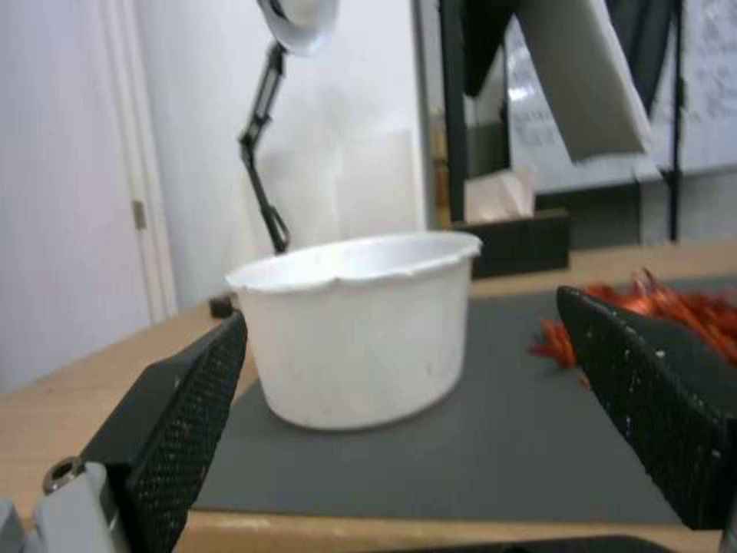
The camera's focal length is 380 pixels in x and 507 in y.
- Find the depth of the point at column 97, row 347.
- I'd say 67.8 cm.
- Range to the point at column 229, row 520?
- 21.3 cm from the camera.
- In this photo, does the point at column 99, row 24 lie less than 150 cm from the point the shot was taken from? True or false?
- True.
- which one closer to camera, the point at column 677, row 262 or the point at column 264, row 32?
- That would be the point at column 677, row 262.
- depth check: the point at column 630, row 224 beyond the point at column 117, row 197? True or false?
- True.
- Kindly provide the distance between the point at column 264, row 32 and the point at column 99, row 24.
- I get 31.3 cm.
